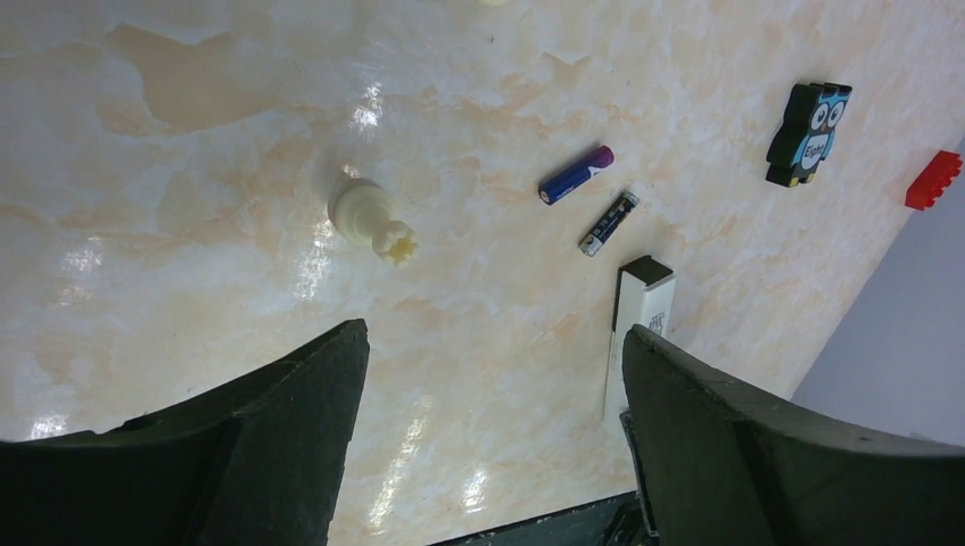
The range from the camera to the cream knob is 18.3 cm.
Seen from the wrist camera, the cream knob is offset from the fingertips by 4.5 cm to the left.
